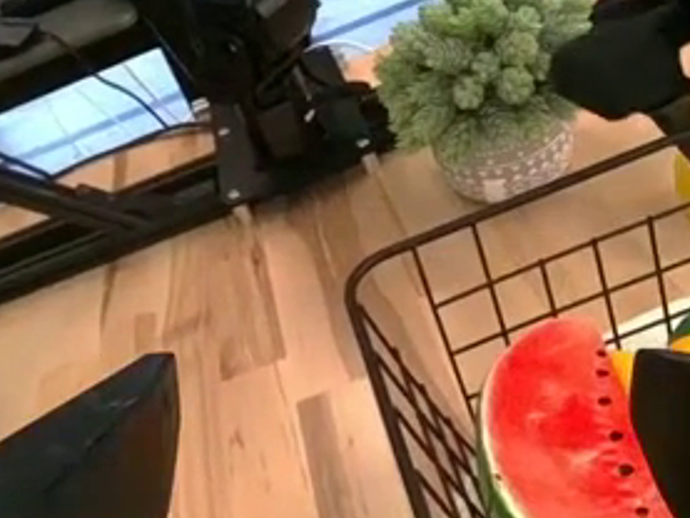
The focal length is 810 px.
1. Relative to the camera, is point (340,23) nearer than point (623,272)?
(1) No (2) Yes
(1)
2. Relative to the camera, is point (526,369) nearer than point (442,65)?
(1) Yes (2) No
(1)
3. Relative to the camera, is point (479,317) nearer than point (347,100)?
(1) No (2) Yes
(2)
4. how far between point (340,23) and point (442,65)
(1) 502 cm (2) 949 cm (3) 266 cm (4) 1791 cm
(3)
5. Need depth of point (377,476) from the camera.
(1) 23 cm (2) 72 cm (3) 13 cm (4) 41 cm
(4)
